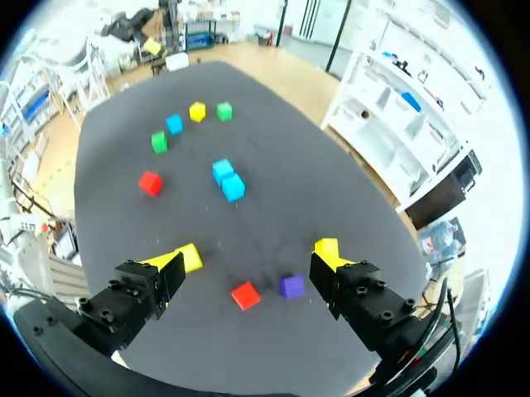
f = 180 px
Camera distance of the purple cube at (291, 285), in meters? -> 0.222 m from the camera.
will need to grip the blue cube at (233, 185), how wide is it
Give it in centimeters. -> Best guess: 3.6 cm.
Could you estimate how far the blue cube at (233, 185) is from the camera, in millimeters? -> Its depth is about 294 mm.
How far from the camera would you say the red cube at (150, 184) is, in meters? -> Roughly 0.277 m from the viewpoint.
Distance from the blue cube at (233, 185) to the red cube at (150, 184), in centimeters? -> Just about 15.3 cm.
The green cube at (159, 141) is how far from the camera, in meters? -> Somewhere near 0.330 m.
